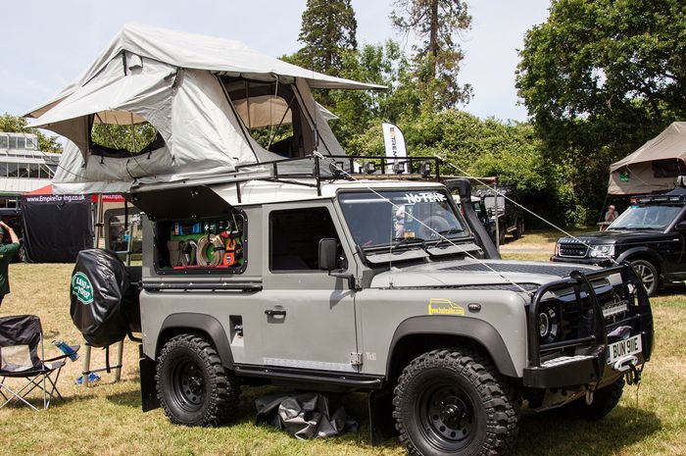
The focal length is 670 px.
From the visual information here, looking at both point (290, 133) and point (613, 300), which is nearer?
point (613, 300)

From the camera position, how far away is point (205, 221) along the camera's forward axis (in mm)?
6590

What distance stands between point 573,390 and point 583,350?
288mm

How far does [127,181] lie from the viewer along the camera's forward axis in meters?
7.42

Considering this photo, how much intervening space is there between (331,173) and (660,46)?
60.9 feet

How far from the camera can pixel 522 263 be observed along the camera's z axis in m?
5.76

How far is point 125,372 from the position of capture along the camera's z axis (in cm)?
909

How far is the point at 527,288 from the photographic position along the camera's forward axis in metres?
4.51

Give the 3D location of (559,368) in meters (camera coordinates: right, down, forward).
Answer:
(1.37, 0.89, 4.24)

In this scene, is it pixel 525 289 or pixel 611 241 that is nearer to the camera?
pixel 525 289

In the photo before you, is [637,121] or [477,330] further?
[637,121]

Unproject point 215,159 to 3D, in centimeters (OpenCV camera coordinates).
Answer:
(-128, -69, 670)

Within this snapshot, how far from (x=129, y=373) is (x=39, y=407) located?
172cm

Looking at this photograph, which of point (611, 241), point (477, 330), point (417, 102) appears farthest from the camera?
point (417, 102)

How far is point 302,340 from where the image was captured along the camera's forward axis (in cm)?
545

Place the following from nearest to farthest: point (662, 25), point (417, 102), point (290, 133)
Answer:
point (290, 133) → point (662, 25) → point (417, 102)

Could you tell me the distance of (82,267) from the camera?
7.14m

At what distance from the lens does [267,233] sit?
5805 millimetres

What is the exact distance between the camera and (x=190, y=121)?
6.91 meters

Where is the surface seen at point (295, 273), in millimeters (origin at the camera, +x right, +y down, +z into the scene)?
(-397, 376, 5598)

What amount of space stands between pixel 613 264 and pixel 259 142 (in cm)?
419

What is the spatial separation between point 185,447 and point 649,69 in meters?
21.4

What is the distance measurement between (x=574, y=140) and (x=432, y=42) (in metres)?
19.1
